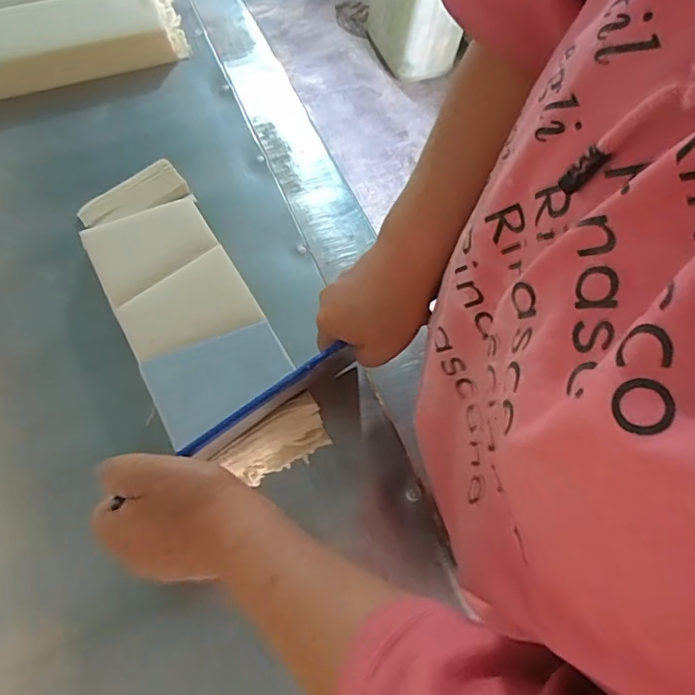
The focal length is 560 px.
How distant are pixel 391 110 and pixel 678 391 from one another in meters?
1.669

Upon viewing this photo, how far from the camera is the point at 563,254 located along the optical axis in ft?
0.681

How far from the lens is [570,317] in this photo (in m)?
0.205

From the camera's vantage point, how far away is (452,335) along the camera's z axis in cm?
32.0

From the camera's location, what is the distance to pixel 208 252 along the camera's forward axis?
0.486 metres

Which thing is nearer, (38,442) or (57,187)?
(38,442)

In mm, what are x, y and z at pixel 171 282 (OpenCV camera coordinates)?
(-153, -58, 473)

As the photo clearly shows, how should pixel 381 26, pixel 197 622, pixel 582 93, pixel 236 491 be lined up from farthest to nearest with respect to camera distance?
pixel 381 26 → pixel 197 622 → pixel 236 491 → pixel 582 93

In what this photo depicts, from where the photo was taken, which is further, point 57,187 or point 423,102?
point 423,102

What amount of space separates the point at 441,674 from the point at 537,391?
124 millimetres

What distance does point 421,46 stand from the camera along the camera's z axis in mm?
1533

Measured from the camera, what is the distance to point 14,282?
1.663 feet

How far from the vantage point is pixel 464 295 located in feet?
0.991

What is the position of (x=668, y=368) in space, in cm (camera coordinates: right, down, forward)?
(8.5, 0.4, 15.9)

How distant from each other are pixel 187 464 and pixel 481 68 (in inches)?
11.91

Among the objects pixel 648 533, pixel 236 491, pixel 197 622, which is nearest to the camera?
pixel 648 533

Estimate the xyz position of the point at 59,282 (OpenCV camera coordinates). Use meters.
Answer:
(-0.277, -0.063, 0.516)

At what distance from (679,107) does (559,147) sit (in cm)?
5.0

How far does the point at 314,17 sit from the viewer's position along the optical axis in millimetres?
1763

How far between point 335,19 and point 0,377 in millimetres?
1755

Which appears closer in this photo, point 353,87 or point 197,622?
point 197,622

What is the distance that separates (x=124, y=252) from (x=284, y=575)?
1.007 ft

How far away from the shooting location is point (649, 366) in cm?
16.2
